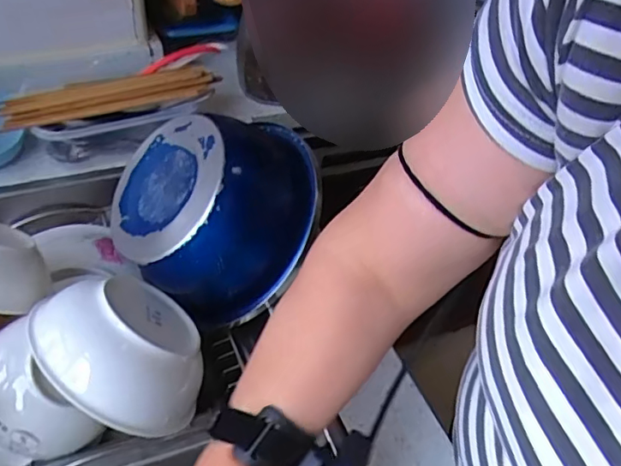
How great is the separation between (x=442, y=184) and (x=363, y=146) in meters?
0.62

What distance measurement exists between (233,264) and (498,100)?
320mm

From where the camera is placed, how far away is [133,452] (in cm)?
48.1

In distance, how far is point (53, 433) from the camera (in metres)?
0.46

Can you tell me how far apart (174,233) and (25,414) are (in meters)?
0.19

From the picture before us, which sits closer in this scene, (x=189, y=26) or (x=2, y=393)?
(x=2, y=393)

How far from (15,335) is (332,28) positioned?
493 millimetres

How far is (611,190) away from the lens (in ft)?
0.72

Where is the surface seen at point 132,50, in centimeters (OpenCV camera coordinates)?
(-24.5, -25.0, 76.4)

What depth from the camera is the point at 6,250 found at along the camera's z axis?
0.48m

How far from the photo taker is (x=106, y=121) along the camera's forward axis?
63.5cm

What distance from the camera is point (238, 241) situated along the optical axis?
1.703 ft

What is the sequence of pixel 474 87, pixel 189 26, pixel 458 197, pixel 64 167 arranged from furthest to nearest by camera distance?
pixel 189 26
pixel 64 167
pixel 458 197
pixel 474 87

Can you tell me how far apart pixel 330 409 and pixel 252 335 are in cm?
22.7

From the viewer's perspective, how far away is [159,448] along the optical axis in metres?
0.49

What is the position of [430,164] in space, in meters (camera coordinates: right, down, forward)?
(0.061, -0.035, 0.294)

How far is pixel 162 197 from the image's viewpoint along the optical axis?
0.53 metres

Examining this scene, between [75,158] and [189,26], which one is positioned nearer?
[75,158]

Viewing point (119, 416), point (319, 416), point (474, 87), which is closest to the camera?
point (474, 87)

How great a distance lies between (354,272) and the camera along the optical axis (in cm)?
33.7

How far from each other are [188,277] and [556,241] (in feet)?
1.17

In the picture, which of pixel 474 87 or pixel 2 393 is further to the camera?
pixel 2 393

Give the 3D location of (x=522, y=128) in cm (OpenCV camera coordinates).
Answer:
(9.3, -4.6, 25.3)
